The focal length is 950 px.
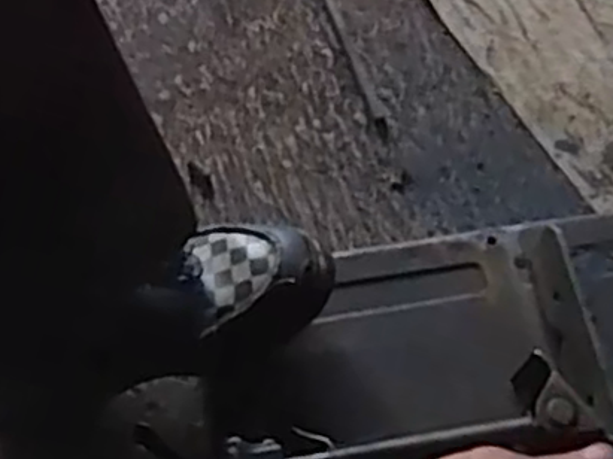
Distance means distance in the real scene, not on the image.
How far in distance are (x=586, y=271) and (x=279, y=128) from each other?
0.290 meters

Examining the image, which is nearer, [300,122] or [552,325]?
[552,325]

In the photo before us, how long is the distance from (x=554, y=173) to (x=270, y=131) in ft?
0.832

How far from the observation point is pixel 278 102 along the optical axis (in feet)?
2.825

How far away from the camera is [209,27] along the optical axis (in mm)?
891

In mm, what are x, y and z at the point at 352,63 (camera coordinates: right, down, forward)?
(43, -156, 886)

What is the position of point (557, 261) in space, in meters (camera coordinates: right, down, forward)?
(0.175, 0.022, 0.675)

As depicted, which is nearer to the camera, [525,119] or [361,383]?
[361,383]

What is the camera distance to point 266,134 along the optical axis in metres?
0.844

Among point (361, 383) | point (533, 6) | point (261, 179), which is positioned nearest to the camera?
point (361, 383)

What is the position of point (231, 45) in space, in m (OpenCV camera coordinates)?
(-0.070, -0.173, 0.886)

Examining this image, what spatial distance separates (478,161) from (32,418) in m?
0.435

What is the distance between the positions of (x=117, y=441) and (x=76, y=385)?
51mm

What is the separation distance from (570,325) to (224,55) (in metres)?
0.404

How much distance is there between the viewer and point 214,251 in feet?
2.148

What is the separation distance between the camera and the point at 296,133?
2.778 ft

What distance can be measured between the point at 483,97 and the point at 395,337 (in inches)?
11.25

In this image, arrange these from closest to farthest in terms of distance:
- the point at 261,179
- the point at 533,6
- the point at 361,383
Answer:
the point at 361,383 → the point at 261,179 → the point at 533,6

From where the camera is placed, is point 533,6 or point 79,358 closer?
point 79,358

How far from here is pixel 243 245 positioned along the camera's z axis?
64.9 cm

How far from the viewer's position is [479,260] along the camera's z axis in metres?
0.725

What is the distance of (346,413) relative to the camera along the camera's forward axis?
26.76 inches

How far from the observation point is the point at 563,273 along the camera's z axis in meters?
0.675
